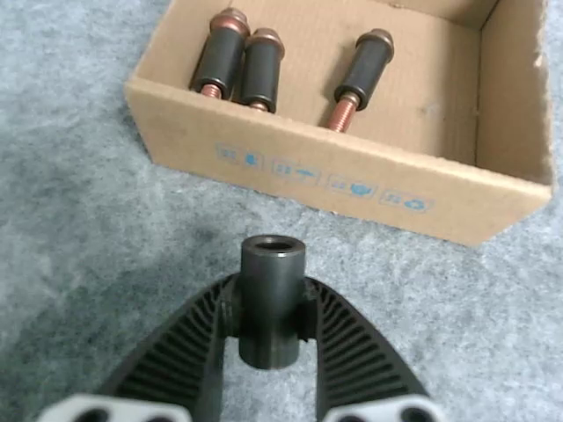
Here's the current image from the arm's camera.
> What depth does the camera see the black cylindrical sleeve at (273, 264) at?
0.111 m
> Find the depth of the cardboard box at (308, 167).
0.150 m
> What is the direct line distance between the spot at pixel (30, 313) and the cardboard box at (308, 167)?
0.117 m
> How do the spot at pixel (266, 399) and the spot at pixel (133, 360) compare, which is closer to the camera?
the spot at pixel (133, 360)
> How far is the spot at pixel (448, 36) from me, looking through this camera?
0.234 m
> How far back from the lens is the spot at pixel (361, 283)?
0.165 m
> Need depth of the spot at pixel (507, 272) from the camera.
0.174 m
